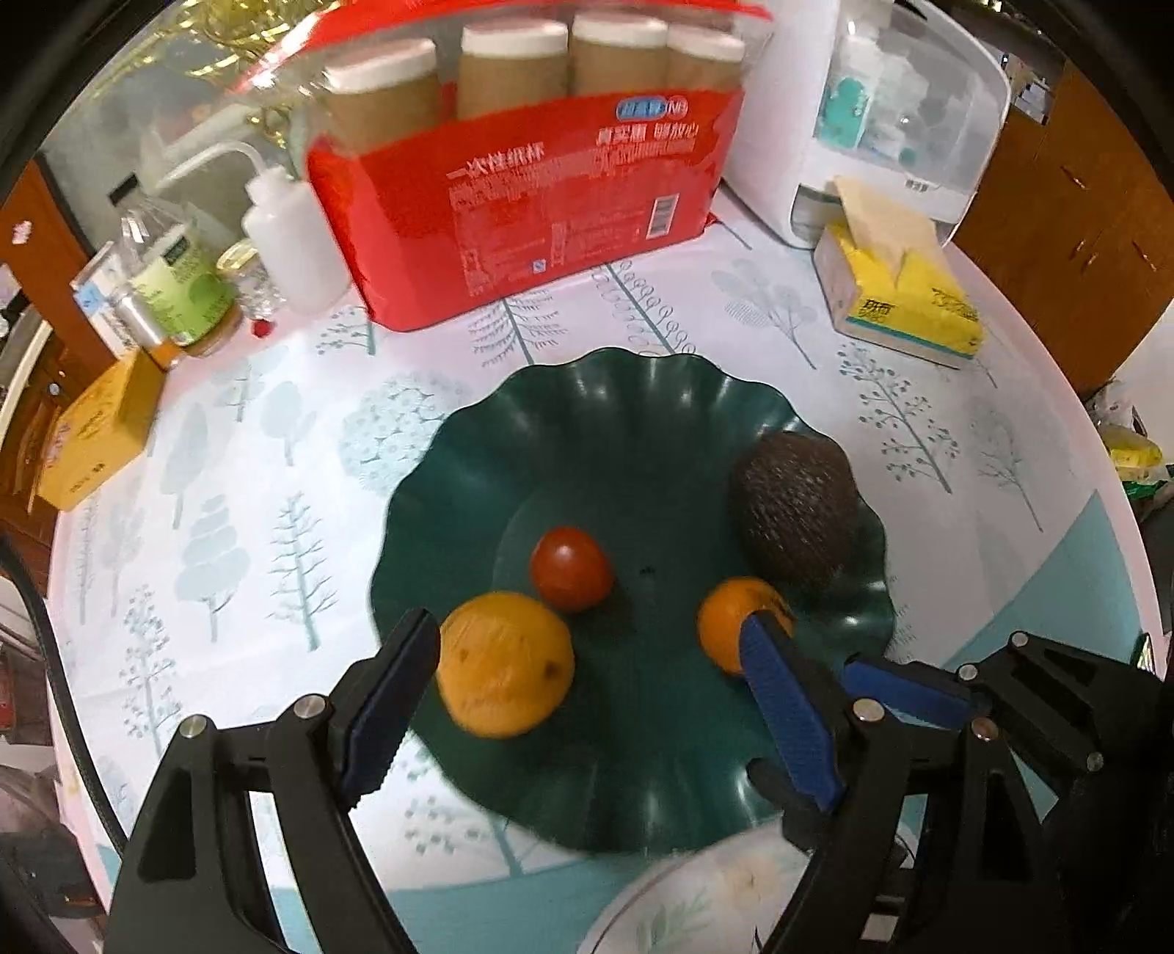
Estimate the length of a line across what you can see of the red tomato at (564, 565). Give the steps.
Actual span ≈ 3.6 cm
Edges: (544, 536), (594, 606)
Span in pixels = √((594 − 544)² + (606 − 536)²) = 86 px
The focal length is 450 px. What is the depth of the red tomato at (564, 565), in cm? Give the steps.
Depth = focal length × actual span ÷ span in pixels = 450 × 3.6 ÷ 86 = 18.8 cm
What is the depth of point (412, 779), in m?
0.17
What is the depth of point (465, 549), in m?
0.21
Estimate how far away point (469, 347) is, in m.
0.28
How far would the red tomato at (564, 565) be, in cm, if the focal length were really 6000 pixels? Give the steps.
Depth = focal length × actual span ÷ span in pixels = 6000 × 3.6 ÷ 86 = 251.2 cm
